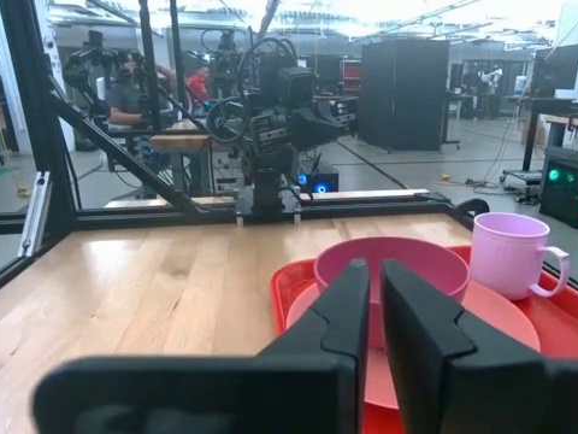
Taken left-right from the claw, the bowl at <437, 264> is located 9.6 cm to the right.
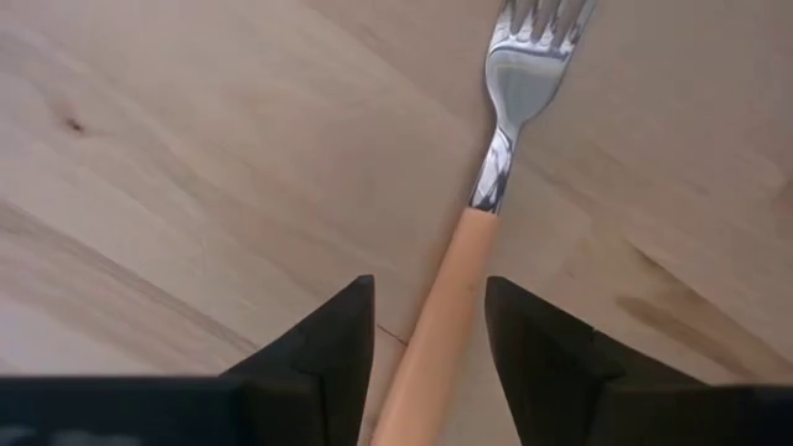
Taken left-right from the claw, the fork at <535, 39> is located 2.9 cm to the right.
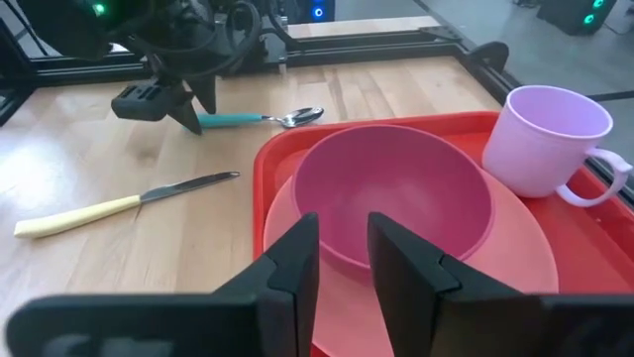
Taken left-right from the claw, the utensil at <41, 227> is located 28.0 cm to the left.
